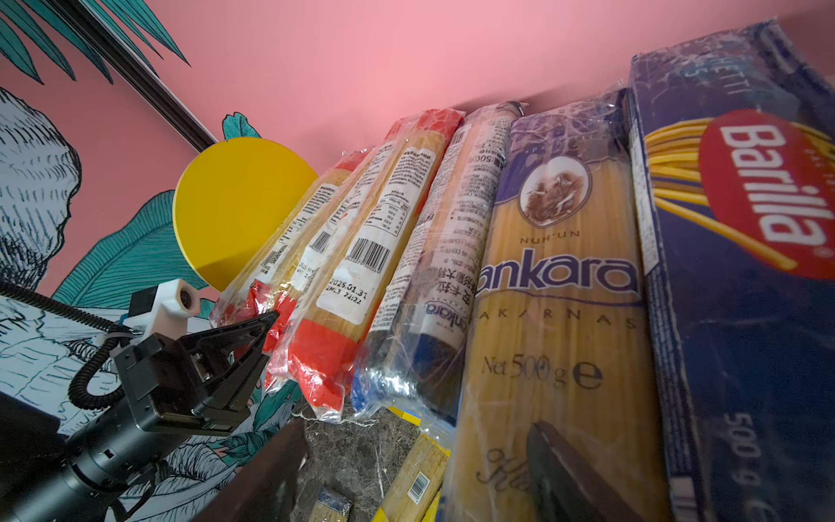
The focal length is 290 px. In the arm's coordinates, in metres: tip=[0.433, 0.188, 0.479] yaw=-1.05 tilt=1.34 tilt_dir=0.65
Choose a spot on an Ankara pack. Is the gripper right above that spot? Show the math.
Ankara pack: at (560, 279)
Going straight down, the gripper lands at: (445, 460)
Gap right in the image: about 0.062 m
Gap up in the image: about 0.058 m
Image right, in the arm's axes = (cos(yaw), sin(yaw)) = (cos(-1.05), sin(-1.05)) = (0.498, -0.867)
Image up, in the arm's axes = (-sin(yaw), cos(yaw)) = (0.867, 0.498)
Move = gap right * image right + gap up * image up = 0.062 * (0.498, -0.867) + 0.058 * (0.867, 0.498) = (0.081, -0.025) m
New position = tip + move = (0.433, 0.188) + (0.081, -0.025) = (0.514, 0.163) m
Length of the move = sqrt(0.081^2 + (-0.025)^2) = 0.085 m
Lined up (within 0.02 m)? 0.085 >= 0.02, so no
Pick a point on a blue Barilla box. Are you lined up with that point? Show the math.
Blue Barilla box: at (745, 226)
Going straight down, the gripper lands at: (445, 460)
Gap right in the image: about 0.117 m
Gap up in the image: about 0.043 m
Image right, in the arm's axes = (cos(yaw), sin(yaw)) = (cos(-1.05), sin(-1.05)) = (0.498, -0.867)
Image up, in the arm's axes = (-sin(yaw), cos(yaw)) = (0.867, 0.498)
Move = gap right * image right + gap up * image up = 0.117 * (0.498, -0.867) + 0.043 * (0.867, 0.498) = (0.096, -0.080) m
New position = tip + move = (0.433, 0.188) + (0.096, -0.080) = (0.529, 0.108) m
Length of the move = sqrt(0.096^2 + (-0.080)^2) = 0.125 m
Lined up (within 0.02 m)? 0.125 >= 0.02, so no
